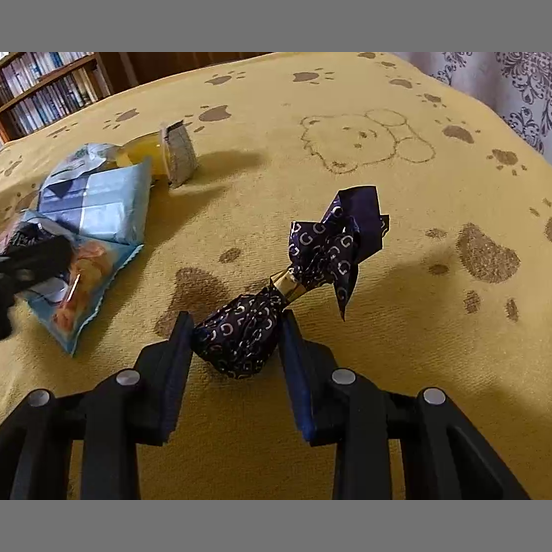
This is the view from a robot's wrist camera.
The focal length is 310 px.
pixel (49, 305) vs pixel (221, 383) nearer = Pixel (221, 383)
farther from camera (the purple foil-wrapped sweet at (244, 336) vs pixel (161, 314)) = Pixel (161, 314)
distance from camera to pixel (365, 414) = 0.07 metres
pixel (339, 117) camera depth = 0.26 metres
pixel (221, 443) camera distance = 0.11 metres
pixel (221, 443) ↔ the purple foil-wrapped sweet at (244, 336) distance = 0.05 metres
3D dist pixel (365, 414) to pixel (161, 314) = 0.12 metres
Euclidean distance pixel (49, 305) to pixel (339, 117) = 0.28 metres
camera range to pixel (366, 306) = 0.14 metres
